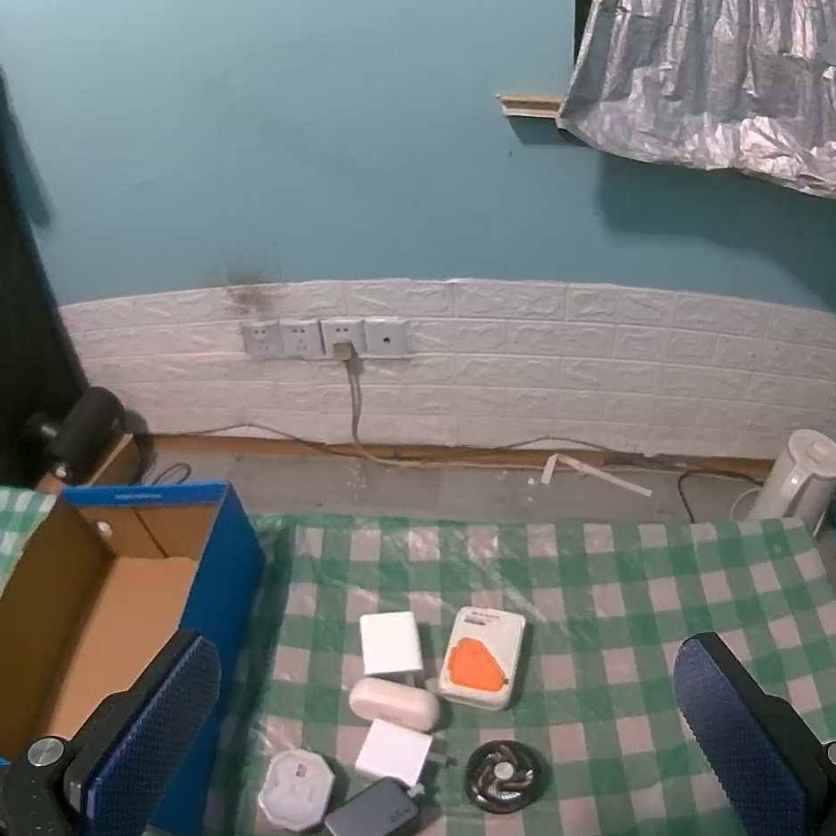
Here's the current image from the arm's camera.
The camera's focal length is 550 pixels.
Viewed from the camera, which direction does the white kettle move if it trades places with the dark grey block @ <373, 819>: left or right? Left
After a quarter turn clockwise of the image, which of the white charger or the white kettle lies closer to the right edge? The white kettle
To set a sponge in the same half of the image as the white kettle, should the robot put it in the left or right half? Right
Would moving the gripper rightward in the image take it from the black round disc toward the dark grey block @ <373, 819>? No
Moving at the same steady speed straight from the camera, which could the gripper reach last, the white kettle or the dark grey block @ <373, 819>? The white kettle
